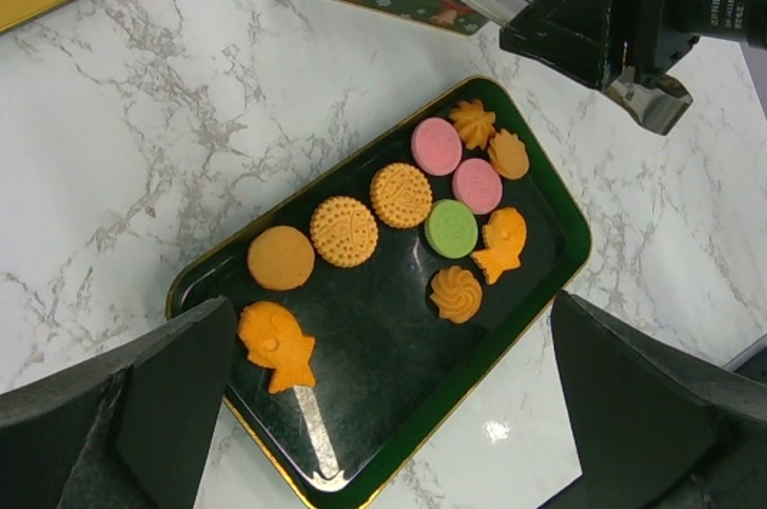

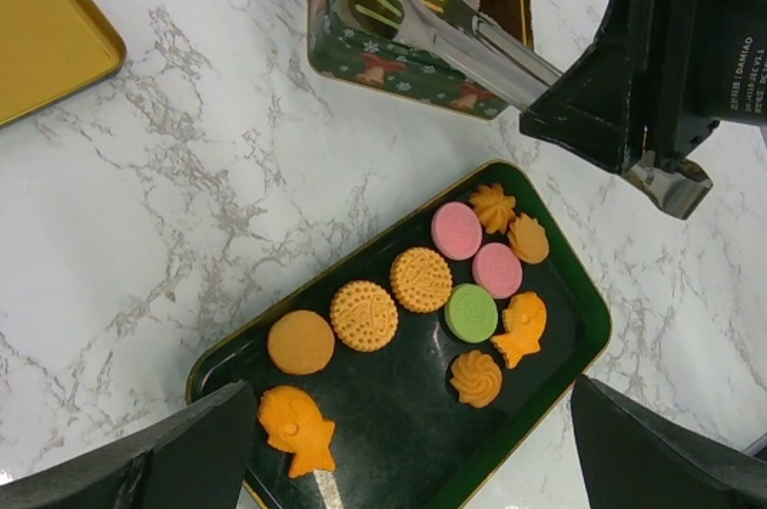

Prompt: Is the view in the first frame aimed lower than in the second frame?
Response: Yes

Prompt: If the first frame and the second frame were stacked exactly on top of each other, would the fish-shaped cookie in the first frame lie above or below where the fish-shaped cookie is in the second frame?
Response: Above

